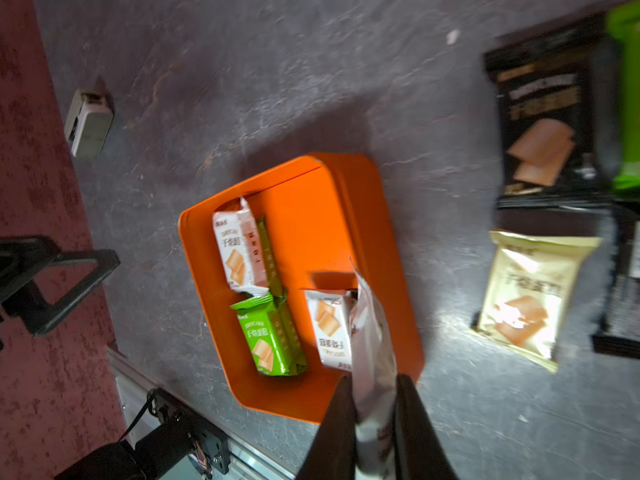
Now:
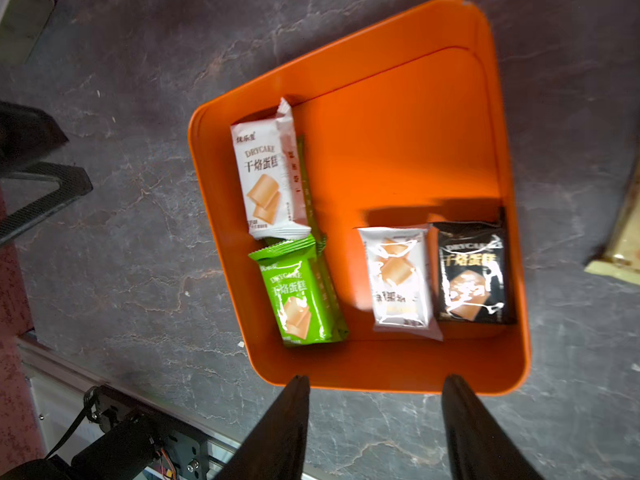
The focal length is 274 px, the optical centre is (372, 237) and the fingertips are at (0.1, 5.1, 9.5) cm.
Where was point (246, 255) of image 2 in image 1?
[228, 306]
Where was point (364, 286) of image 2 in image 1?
[312, 332]
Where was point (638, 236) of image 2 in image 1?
[492, 312]
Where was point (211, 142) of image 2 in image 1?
[198, 227]
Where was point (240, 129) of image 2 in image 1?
[218, 216]
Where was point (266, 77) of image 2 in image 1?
[230, 189]
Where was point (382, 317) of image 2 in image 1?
[323, 359]
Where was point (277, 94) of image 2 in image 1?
[240, 193]
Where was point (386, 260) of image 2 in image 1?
[321, 315]
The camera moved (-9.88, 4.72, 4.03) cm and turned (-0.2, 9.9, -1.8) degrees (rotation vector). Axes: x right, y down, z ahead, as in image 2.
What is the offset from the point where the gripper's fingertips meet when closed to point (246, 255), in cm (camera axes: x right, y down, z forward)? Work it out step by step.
Same point in image 1: (228, 306)
Lens distortion: small
Without the rotation = (228, 306) rotated by (0.2, -9.9, 1.8) degrees = (159, 307)
Parallax in x = 159 - 246 = -87 px
Pixels from centre = 159 - 372 = -213 px
Depth = (focal length * move right - pixels from centre * move ahead) / parallax = (274 * (-9.88) - (-213) * 4.03) / (-87) = (-2707.12 - (-858.39)) / (-87) = -1848.73 / (-87) = 21.2 cm
Right of the camera = (x - centre x) * depth / focal length = (246 - 372) * 21.2 / 274 = -9.7 cm
Down from the camera = (y - centre y) * depth / focal length = (255 - 237) * 21.2 / 274 = 1.4 cm
From the fingertips = (right, down, depth) - fingertips = (-9.7, 1.4, 21.2) - (0.1, 5.1, 9.5) = (-9.8, -3.7, 11.7) cm
Would closing now pinch that exact spot? no
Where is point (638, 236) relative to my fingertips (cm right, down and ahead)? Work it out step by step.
Same point in image 1: (492, 312)
Lens distortion: small
Without the rotation = (492, 312) rotated by (0.2, -9.9, 1.8) degrees = (437, 310)
Parallax in x = 437 - 638 = -201 px
Pixels from centre = 437 - 372 = 65 px
Depth = (focal length * move right - pixels from centre * move ahead) / parallax = (274 * (-9.88) - 65 * 4.03) / (-201) = (-2707.12 - 261.95) / (-201) = -2969.07 / (-201) = 14.8 cm
Right of the camera = (x - centre x) * depth / focal length = (638 - 372) * 14.8 / 274 = 14.4 cm
Down from the camera = (y - centre y) * depth / focal length = (236 - 237) * 14.8 / 274 = -0.1 cm
From the fingertips = (right, down, depth) - fingertips = (14.4, -0.1, 14.8) - (0.1, 5.1, 9.5) = (14.3, -5.2, 5.3) cm
Would closing now pinch that exact spot? no
